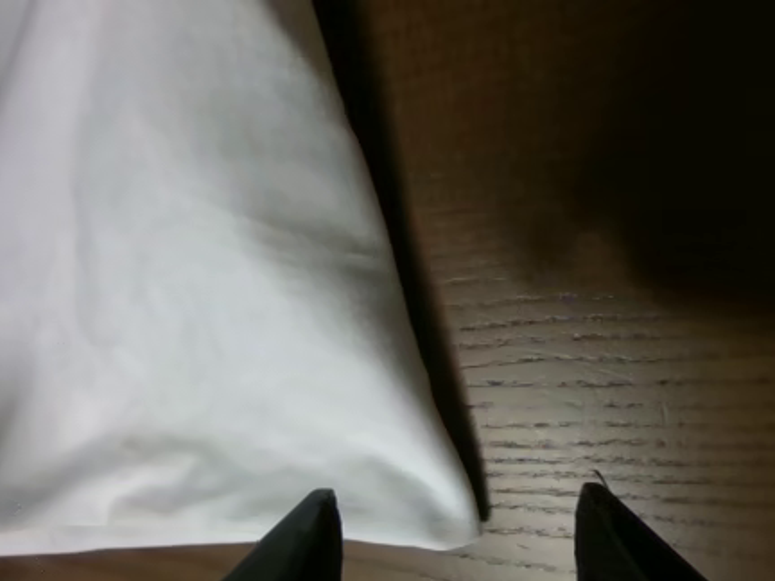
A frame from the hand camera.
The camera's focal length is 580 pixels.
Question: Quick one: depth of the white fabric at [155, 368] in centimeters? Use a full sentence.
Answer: The range from the camera to the white fabric is 17.9 centimetres.

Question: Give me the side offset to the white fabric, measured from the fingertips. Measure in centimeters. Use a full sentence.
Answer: The side-to-side move that centers the gripper on the white fabric is 9.3 centimetres left.

